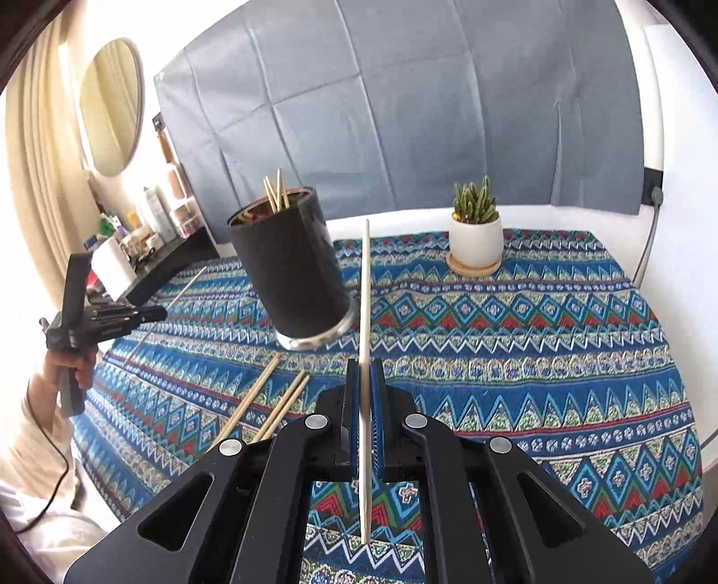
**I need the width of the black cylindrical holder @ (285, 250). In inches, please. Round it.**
Roughly 4 in.

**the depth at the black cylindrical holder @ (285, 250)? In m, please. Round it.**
Roughly 0.26 m.

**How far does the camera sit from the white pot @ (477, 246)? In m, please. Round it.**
Roughly 0.33 m.

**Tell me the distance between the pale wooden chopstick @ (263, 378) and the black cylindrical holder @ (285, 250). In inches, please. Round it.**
Roughly 6 in.

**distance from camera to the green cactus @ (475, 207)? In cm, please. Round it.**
Roughly 32 cm.

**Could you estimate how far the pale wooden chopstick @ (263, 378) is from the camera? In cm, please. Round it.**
Roughly 30 cm.

